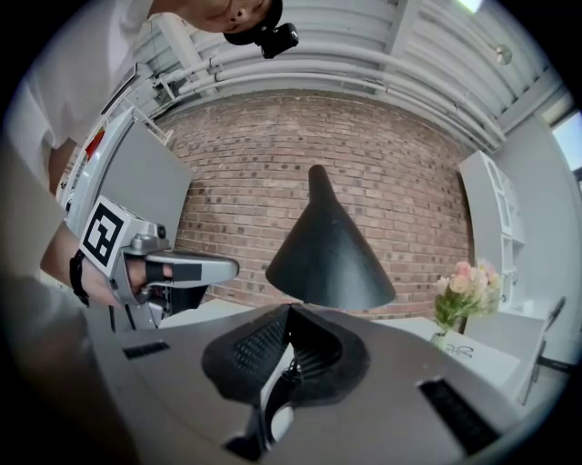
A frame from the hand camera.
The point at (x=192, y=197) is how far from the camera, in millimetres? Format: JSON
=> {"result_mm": 809}
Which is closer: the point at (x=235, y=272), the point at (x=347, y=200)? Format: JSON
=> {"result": "point at (x=235, y=272)"}
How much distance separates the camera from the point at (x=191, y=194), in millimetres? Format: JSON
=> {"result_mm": 814}
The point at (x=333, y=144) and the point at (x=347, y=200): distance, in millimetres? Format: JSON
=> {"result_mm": 413}
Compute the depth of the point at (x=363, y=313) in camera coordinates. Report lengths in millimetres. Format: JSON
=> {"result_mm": 627}
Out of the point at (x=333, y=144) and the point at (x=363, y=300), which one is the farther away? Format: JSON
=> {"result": "point at (x=333, y=144)"}
